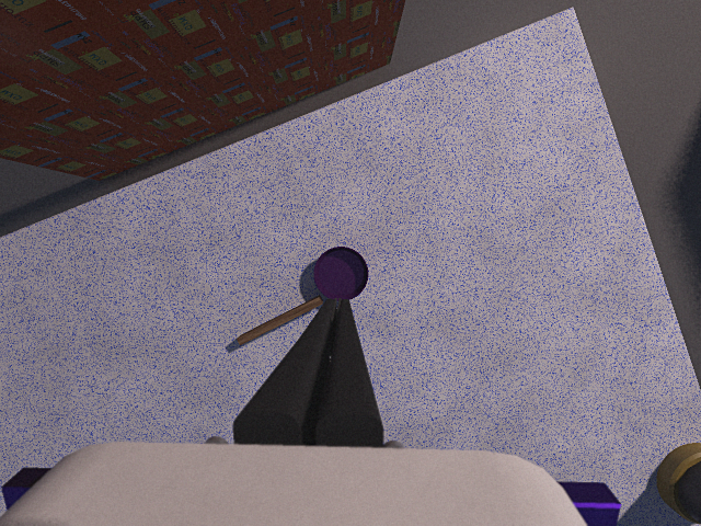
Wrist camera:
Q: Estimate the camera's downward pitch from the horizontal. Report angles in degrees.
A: 86
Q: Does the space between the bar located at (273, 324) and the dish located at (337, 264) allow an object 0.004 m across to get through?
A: yes
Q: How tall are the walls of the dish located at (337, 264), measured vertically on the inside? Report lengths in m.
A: 0.013
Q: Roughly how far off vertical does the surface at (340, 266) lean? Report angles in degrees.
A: 90
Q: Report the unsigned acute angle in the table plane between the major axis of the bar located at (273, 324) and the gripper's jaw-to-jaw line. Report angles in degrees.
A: 28
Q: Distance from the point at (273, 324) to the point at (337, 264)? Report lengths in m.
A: 0.099
